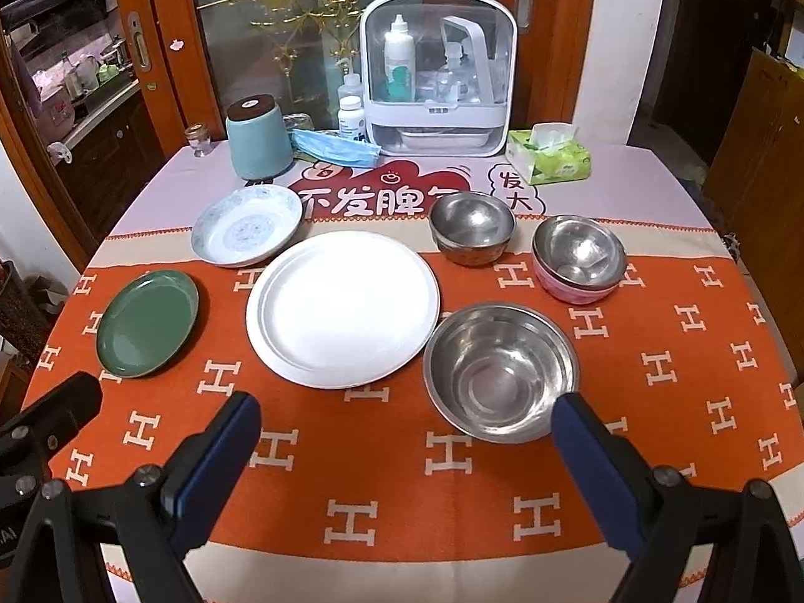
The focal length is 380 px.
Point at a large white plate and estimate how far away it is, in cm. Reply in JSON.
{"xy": [343, 306], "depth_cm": 44.9}
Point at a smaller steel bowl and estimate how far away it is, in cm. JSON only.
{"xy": [472, 225], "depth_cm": 49.4}
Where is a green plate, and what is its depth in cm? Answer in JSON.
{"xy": [146, 324], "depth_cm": 42.8}
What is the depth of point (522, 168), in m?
0.617
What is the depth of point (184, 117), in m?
0.761
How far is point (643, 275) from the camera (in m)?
0.475
